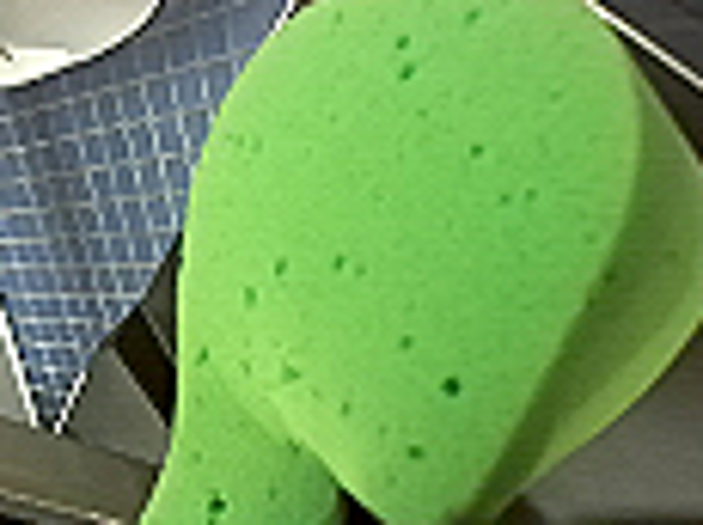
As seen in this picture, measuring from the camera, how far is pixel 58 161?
809 millimetres

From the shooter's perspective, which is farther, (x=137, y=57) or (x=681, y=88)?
(x=137, y=57)

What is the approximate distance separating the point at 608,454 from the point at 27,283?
1000mm

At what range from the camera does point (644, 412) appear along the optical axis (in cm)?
25.8

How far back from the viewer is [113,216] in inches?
31.20

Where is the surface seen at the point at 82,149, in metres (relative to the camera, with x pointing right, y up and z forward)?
(-0.410, 0.173, 0.776)

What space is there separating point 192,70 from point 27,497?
54.8cm

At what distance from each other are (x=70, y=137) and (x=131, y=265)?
0.716ft

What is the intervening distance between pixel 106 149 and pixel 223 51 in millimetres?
260

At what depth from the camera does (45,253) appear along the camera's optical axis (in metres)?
0.896

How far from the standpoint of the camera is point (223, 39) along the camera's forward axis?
2.020 ft

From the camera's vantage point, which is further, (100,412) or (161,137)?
(161,137)

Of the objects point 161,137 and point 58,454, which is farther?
point 161,137

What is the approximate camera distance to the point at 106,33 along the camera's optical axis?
0.652 m

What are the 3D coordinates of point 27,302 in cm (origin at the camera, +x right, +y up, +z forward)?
(-62.1, -7.7, 96.5)

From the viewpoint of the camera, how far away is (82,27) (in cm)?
61.7

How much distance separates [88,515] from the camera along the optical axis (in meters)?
0.236

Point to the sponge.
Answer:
(412, 235)
